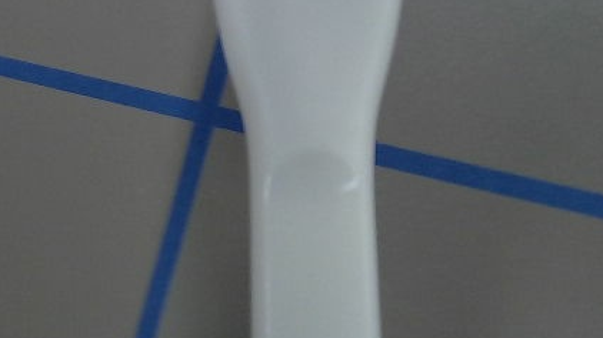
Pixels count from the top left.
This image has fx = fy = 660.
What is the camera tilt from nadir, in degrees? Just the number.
7

